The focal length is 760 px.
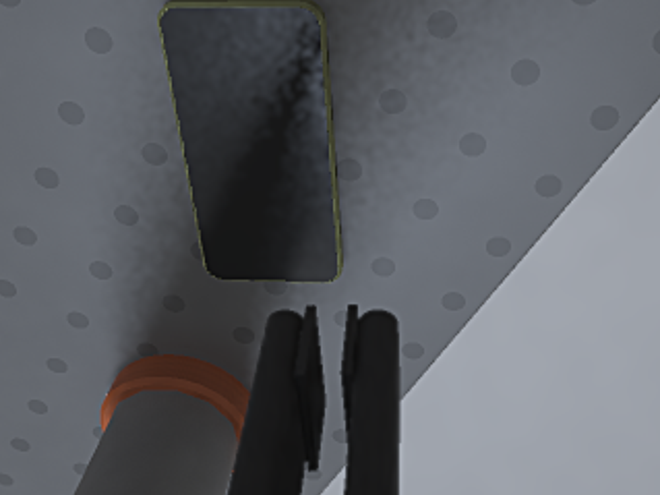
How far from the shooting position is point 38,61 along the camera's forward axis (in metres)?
0.35

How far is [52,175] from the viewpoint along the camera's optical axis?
390mm

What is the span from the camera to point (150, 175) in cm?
38.1

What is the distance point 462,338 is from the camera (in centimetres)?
155.0

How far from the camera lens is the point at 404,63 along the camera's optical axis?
326mm

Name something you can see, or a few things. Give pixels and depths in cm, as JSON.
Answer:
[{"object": "phone", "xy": [257, 135], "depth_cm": 35.0}]

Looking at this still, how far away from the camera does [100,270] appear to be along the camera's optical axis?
424mm

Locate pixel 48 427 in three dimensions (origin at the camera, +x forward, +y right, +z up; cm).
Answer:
(51.0, -17.6, -11.1)

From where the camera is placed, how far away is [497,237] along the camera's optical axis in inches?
14.76

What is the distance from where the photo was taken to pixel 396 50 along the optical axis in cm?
32.3
